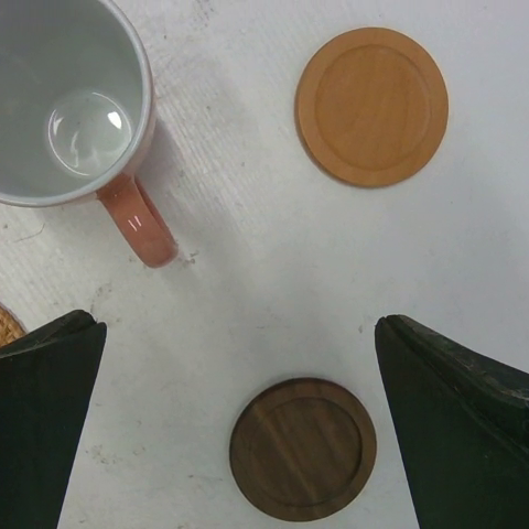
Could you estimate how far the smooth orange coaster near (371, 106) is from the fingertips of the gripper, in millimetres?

181 millimetres

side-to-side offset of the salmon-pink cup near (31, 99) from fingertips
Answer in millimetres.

left by 97 millimetres

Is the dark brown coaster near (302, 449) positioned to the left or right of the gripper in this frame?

right

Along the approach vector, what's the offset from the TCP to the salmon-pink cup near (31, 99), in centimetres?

12.0 centimetres

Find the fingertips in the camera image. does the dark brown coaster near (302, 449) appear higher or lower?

lower

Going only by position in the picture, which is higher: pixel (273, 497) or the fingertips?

the fingertips

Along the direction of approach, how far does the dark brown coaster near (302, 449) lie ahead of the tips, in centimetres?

1.8 centimetres

